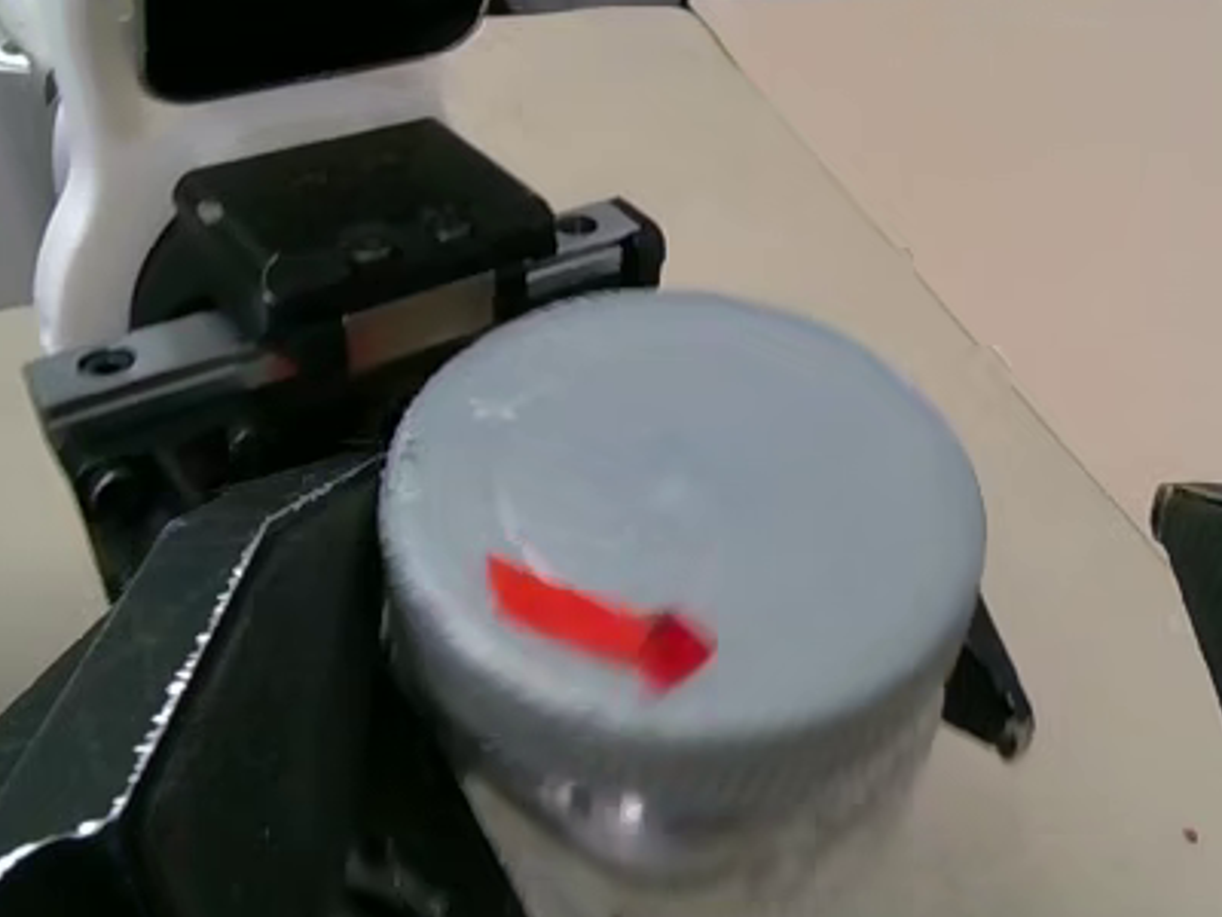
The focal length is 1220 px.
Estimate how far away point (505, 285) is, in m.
0.136
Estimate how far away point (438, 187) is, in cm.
13.7
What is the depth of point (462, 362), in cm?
10.5
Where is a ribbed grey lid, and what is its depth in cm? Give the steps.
Location: (701, 456)
Edges: (387, 487), (970, 606)
Apparent size = sqrt((970 - 387)**2 + (606 - 487)**2) = 595 px
Physical size ~ 4.4 cm
Depth = focal length * physical size / apparent size = 1220 * 4.4 / 595 = 9.0 cm
